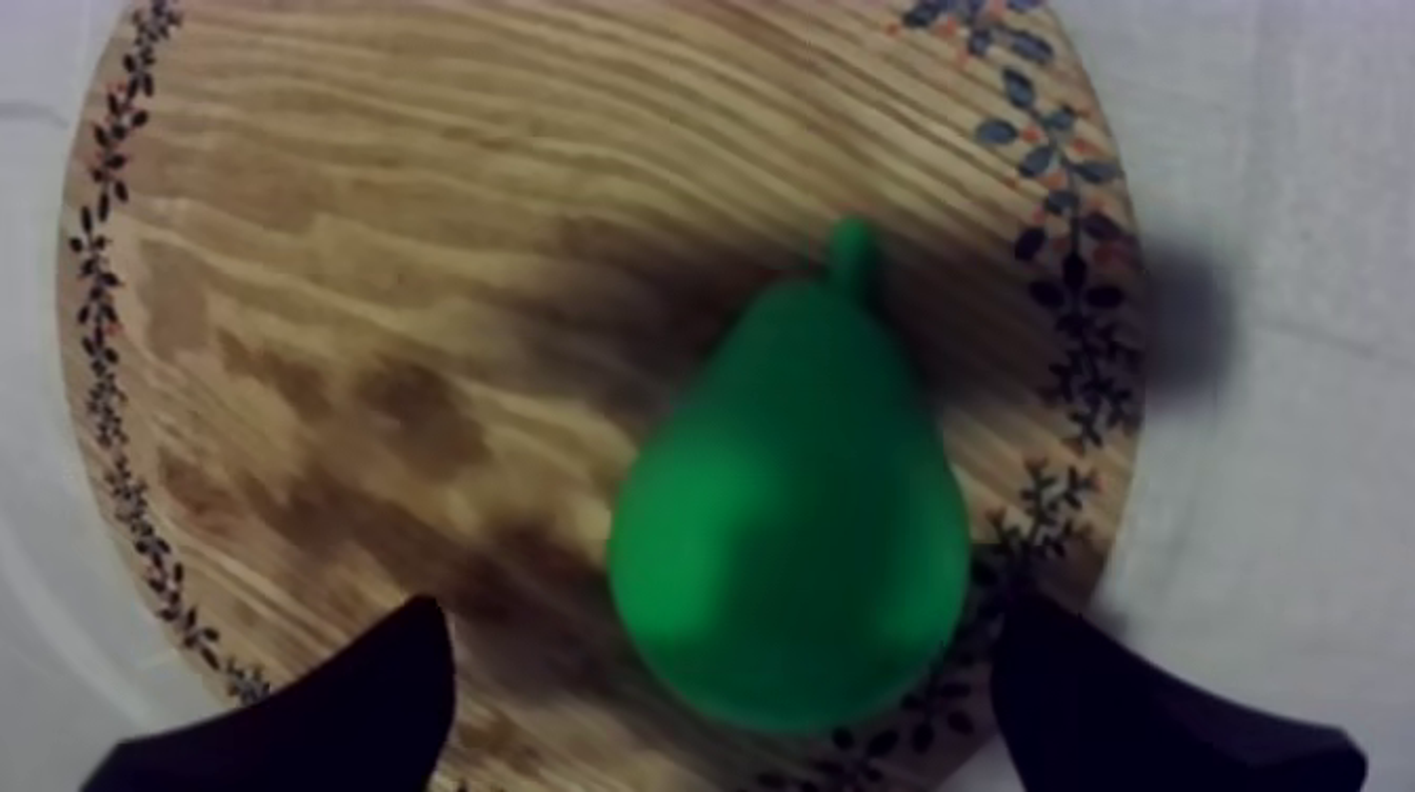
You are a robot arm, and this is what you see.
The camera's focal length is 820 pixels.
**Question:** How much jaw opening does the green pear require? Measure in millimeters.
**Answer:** 64 mm, roughly.

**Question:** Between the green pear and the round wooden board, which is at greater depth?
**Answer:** The round wooden board, by depth.

